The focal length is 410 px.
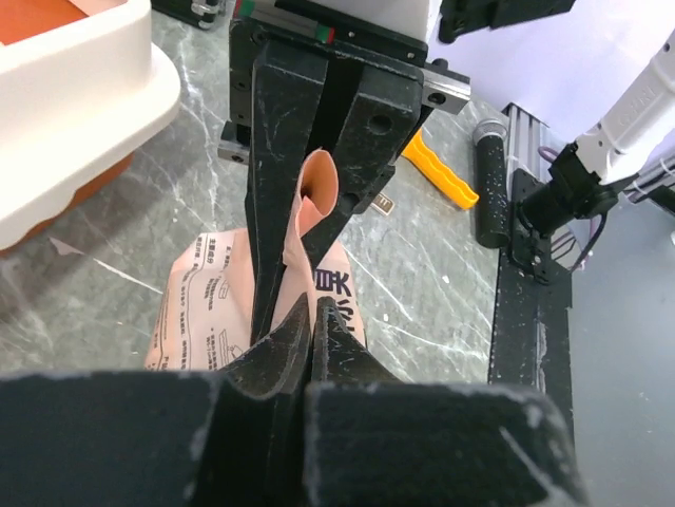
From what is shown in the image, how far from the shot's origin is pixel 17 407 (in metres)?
0.032

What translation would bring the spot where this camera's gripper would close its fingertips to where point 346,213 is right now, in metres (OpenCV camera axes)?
(0.010, -0.034, 0.007)

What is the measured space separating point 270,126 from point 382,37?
0.147 feet

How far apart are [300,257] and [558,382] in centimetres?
44.9

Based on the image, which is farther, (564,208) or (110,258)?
(564,208)

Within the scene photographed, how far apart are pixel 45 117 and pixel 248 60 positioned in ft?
0.561

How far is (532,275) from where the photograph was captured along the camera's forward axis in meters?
0.554

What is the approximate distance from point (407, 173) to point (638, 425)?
1.399 feet

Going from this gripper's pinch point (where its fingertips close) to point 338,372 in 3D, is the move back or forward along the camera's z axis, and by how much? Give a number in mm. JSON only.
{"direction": "back", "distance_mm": 68}

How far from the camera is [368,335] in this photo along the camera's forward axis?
40.8cm

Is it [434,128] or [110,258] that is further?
[434,128]

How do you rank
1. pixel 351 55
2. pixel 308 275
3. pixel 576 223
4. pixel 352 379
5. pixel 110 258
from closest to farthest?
1. pixel 352 379
2. pixel 351 55
3. pixel 308 275
4. pixel 110 258
5. pixel 576 223

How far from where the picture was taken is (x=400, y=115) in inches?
4.96

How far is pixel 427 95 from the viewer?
14.1cm

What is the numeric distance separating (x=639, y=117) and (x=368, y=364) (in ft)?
1.655

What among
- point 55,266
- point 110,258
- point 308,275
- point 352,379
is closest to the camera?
point 352,379

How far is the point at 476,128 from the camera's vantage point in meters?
0.639

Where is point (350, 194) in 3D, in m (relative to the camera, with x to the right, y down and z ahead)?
(0.005, -0.023, 0.154)

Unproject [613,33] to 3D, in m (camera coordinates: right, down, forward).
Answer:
(0.443, -0.356, 0.652)

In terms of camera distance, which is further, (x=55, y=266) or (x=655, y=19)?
(x=655, y=19)

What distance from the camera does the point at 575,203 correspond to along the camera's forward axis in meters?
0.525

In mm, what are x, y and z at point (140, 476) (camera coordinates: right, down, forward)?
(-14, 16, 29)

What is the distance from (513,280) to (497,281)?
0.027 meters

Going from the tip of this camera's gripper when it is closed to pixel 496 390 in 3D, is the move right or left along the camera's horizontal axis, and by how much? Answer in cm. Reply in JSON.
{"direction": "right", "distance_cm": 1.9}

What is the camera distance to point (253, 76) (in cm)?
12.1

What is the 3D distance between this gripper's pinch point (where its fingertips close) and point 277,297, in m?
0.026

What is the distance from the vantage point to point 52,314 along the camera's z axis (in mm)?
303
